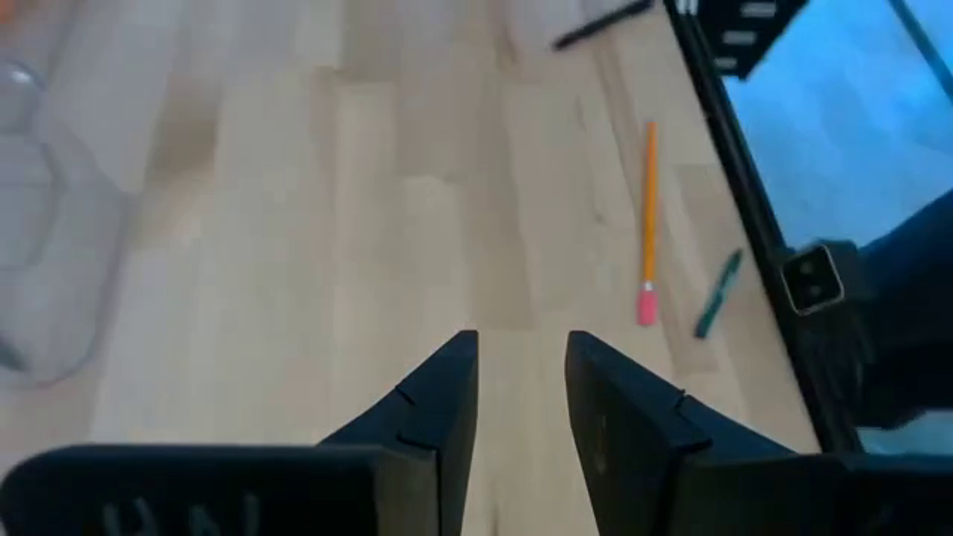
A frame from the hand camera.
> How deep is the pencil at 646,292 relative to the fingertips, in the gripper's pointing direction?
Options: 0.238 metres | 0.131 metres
0.238 metres
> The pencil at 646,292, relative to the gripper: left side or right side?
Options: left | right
right
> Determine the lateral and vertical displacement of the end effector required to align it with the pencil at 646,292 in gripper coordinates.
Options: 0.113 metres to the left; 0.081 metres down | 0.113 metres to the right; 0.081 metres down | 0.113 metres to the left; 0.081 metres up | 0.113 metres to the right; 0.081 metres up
0.113 metres to the right; 0.081 metres down
